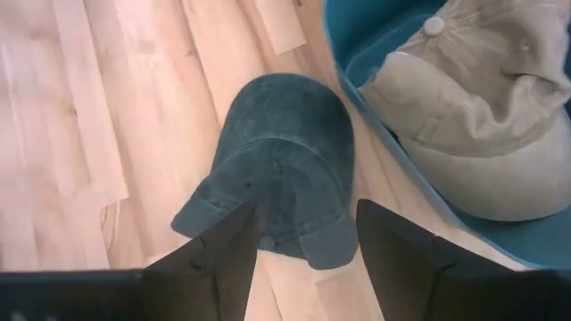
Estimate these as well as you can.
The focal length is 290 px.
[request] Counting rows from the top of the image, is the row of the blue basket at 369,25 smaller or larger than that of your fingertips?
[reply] smaller
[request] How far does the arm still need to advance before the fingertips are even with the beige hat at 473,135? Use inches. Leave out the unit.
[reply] 4.3
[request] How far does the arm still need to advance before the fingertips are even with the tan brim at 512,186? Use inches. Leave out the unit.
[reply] 4.9
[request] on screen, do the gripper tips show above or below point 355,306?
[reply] above
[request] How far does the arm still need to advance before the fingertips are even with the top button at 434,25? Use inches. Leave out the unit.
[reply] 6.8
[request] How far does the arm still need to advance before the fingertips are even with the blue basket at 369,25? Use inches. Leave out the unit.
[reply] 10.2
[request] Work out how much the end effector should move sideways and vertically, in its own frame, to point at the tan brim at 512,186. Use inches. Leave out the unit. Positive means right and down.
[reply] +7.2, +1.9
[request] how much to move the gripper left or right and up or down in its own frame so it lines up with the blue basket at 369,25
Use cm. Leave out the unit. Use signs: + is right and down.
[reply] +8.5, -8.6
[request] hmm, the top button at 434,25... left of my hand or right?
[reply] right
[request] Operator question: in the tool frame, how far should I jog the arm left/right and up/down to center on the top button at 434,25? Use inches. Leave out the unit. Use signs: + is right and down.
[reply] +4.6, -3.1
